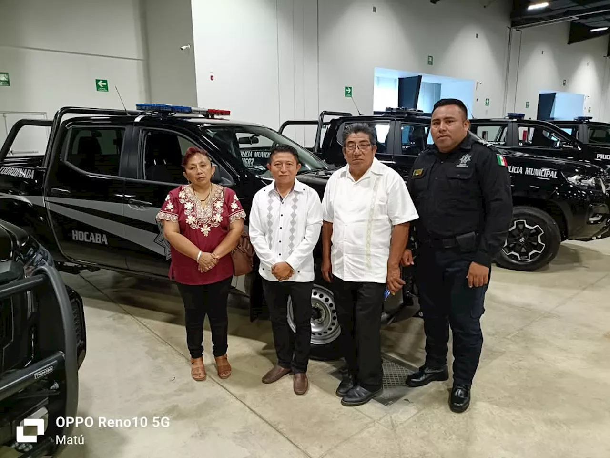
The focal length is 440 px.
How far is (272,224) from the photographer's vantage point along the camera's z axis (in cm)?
252

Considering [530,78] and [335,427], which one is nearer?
[335,427]

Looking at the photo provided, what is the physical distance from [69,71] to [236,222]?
6597 millimetres

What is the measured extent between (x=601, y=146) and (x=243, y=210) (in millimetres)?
8301

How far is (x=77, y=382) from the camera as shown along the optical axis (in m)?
1.69

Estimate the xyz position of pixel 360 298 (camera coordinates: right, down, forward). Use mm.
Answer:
(304, 382, 2395)

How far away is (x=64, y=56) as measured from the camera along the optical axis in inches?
291

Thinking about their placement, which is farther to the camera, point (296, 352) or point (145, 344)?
point (145, 344)

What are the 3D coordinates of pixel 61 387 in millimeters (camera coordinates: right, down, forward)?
(-909, 592, 1636)

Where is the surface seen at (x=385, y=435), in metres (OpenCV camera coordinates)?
(0.42, 1.08, 2.29)

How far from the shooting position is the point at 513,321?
12.4ft

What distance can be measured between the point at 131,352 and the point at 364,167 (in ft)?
7.33

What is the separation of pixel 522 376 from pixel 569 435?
1.95ft

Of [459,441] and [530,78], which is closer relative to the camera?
[459,441]

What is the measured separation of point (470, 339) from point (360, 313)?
0.64 m

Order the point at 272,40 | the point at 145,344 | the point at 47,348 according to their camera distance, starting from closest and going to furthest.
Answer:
the point at 47,348 → the point at 145,344 → the point at 272,40

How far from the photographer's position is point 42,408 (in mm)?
1605

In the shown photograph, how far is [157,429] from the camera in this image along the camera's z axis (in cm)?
238

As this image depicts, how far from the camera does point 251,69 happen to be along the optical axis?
8.29 metres

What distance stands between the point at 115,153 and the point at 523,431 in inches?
139

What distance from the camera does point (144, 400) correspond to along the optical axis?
2.64 metres

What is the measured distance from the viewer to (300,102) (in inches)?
365

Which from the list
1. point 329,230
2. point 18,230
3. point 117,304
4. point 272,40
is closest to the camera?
point 18,230
